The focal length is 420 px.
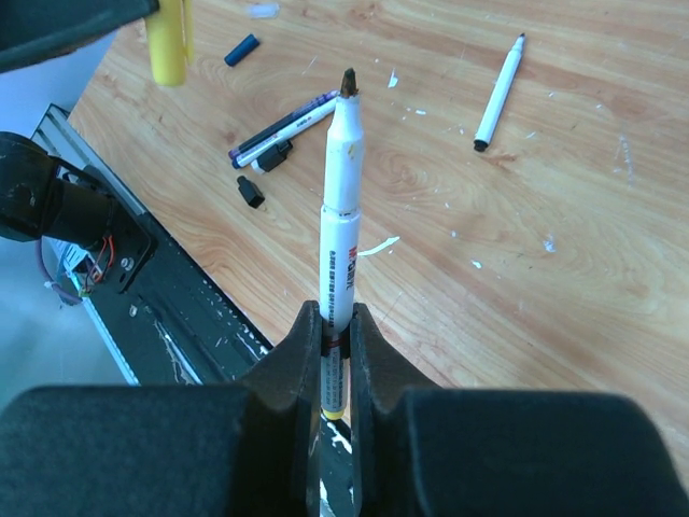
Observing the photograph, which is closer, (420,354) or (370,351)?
(370,351)

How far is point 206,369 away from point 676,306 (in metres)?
0.328

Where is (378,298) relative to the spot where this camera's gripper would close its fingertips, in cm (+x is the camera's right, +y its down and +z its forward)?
(3.2, 1.0, 14.4)

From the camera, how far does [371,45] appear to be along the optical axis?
13.86 inches

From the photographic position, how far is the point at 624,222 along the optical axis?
0.230 meters

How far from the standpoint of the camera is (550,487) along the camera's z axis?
0.029 meters

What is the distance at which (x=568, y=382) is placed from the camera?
8.86 inches

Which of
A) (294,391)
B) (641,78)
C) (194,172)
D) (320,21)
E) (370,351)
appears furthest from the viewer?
(194,172)

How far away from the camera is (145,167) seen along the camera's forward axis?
0.477 metres

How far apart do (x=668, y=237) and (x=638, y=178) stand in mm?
37

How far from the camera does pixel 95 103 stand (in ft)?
1.896

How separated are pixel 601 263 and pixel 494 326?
0.068 m

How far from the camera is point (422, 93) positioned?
0.316 m

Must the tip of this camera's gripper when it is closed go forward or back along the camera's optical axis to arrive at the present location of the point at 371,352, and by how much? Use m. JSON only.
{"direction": "back", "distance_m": 0.052}

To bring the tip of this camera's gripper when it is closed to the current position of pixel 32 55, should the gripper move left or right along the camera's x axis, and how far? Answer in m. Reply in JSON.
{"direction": "left", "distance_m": 0.094}

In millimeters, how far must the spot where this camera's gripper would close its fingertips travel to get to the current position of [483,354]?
142

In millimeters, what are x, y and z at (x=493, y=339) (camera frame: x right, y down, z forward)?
(91, 50, 250)

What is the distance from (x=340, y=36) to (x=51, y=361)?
0.468 meters

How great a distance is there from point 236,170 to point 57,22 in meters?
0.271

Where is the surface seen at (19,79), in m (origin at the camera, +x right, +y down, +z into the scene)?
(-0.464, -0.255, 0.598)

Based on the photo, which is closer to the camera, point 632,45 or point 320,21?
point 632,45

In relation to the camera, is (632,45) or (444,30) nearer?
(632,45)

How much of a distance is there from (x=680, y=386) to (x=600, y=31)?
21.3 cm

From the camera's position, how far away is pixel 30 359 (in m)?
0.493

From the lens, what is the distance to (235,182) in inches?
15.55

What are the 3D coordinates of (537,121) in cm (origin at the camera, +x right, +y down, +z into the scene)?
(12.6, -8.7, 26.8)

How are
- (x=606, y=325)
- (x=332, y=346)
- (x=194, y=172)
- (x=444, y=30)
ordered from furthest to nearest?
(x=194, y=172)
(x=444, y=30)
(x=606, y=325)
(x=332, y=346)
